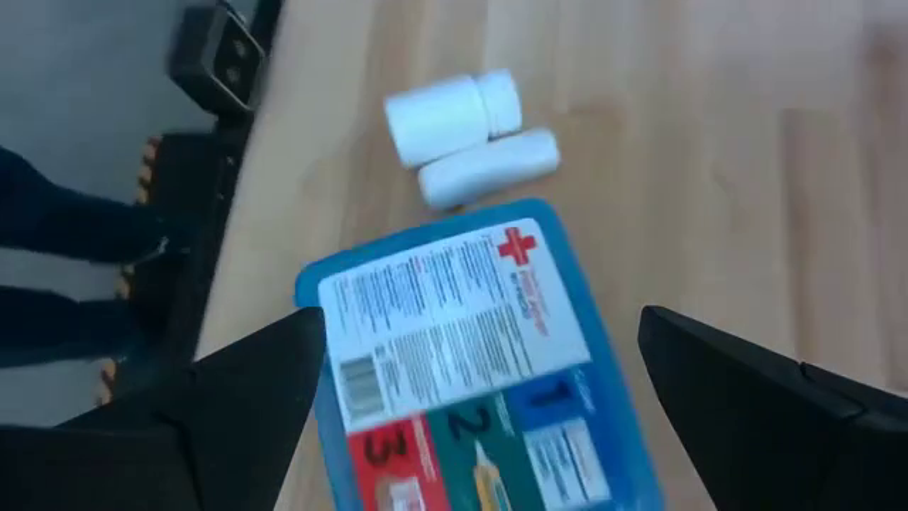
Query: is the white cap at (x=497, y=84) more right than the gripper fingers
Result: Yes
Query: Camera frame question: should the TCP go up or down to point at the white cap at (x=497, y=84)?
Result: Up
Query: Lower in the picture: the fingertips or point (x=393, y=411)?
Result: Point (x=393, y=411)
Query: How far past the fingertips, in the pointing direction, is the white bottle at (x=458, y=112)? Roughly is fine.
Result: 16 centimeters
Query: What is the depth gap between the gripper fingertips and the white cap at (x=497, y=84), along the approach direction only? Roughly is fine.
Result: 17 centimeters
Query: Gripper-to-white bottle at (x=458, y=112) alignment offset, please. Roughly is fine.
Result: Left: 1 centimeter, then up: 4 centimeters
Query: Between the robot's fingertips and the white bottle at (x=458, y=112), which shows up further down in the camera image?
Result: The robot's fingertips
